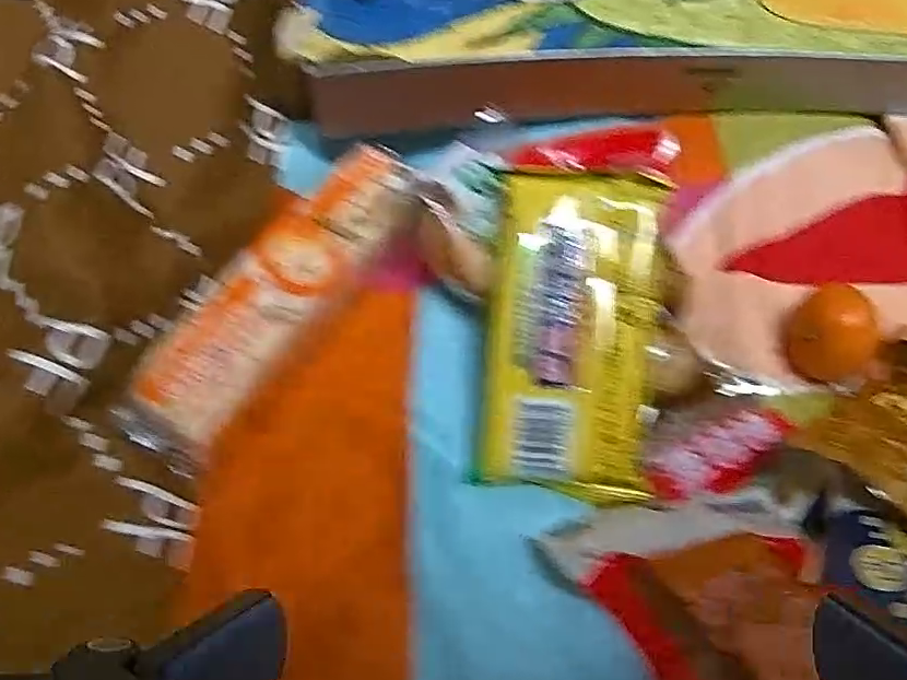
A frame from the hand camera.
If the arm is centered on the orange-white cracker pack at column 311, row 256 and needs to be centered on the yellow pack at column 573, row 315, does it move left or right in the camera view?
right
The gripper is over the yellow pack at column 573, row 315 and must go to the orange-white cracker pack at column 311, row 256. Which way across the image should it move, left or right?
left
